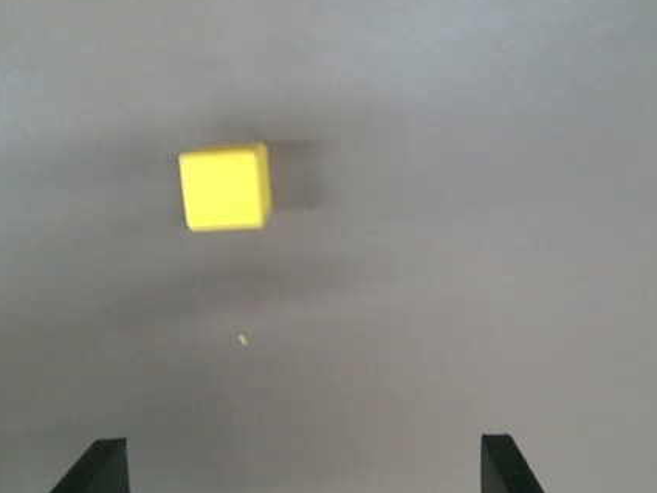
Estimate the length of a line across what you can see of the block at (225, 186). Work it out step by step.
Real size ≈ 5.4 cm
Edge pixels: (223, 146), (229, 230)
Size in pixels = √((229 - 223)² + (230 - 146)²) = 84 px
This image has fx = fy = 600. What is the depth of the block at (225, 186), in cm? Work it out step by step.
Distance = focal length · real size / size in pixels = 600 · 5.4 / 84 = 38.6 cm
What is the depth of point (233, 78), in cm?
41.7
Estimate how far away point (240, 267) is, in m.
0.452
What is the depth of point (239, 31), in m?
0.409
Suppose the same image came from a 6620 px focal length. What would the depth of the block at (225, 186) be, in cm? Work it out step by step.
Distance = focal length · real size / size in pixels = 6620 · 5.4 / 84 = 425.6 cm
